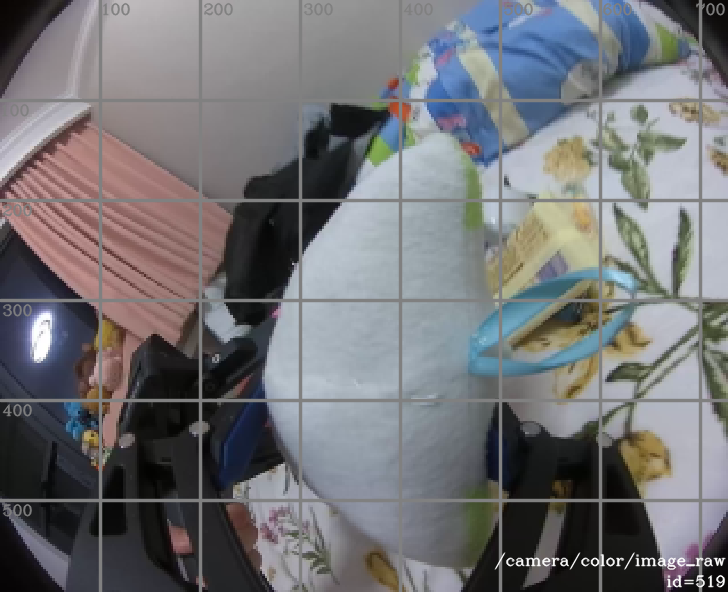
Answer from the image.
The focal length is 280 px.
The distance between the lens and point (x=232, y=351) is 117 millimetres.
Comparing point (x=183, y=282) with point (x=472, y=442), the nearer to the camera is point (x=472, y=442).
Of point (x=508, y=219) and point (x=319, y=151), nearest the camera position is point (x=508, y=219).
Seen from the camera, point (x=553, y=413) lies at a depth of 175 millimetres.
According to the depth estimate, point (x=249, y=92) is 881 millimetres from the camera.
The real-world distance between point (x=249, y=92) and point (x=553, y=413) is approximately 1363 millimetres.
